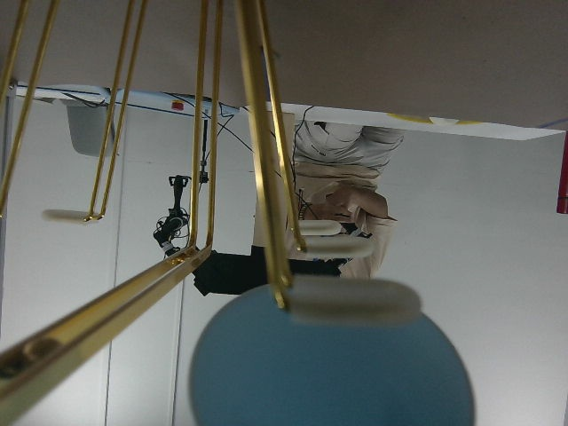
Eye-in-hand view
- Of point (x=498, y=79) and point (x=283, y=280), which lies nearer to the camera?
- Pretty sure it's point (x=283, y=280).
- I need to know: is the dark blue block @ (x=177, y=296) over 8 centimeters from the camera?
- I'd need a view that shows the dark blue block, and this one doesn't.
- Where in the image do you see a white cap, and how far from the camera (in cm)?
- (x=355, y=302), 10 centimeters
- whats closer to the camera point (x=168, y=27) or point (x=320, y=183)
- That would be point (x=168, y=27).
